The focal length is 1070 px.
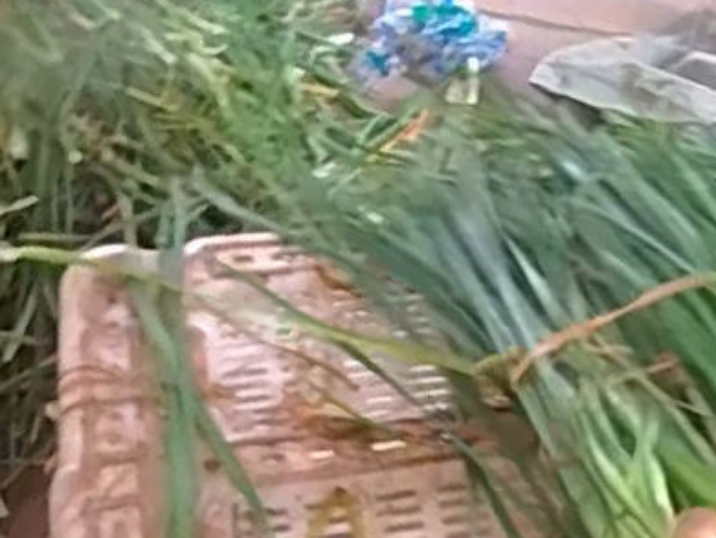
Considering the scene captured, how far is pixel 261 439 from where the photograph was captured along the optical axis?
25.14 inches

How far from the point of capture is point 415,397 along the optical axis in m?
0.675

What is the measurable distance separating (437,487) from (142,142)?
0.627m

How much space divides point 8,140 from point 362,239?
46.9 cm

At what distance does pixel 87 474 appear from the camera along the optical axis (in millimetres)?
619

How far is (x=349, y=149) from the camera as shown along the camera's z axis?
4.500 feet

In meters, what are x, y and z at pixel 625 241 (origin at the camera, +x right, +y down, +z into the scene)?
(0.175, -0.018, 0.688)

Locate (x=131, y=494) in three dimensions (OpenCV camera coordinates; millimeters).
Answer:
(-126, 126, 608)

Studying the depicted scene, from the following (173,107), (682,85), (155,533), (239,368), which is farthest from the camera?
(682,85)

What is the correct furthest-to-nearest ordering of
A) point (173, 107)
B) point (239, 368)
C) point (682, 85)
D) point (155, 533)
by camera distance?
point (682, 85) > point (173, 107) > point (239, 368) > point (155, 533)

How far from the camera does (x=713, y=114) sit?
1.327 metres

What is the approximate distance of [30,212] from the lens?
1065 mm

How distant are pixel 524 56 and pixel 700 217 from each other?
33.76 inches

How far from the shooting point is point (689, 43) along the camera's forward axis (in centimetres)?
158.6

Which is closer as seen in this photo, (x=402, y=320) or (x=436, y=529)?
(x=436, y=529)

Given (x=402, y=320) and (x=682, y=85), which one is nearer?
(x=402, y=320)

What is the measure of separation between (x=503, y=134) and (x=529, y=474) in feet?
1.052

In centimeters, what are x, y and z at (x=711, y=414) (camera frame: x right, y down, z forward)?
(18.6, 7.6, 55.0)

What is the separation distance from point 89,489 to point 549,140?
0.427 meters

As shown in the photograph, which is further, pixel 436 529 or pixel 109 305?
pixel 109 305

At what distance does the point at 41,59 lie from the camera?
1061mm

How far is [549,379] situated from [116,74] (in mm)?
699

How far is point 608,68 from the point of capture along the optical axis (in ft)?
4.531
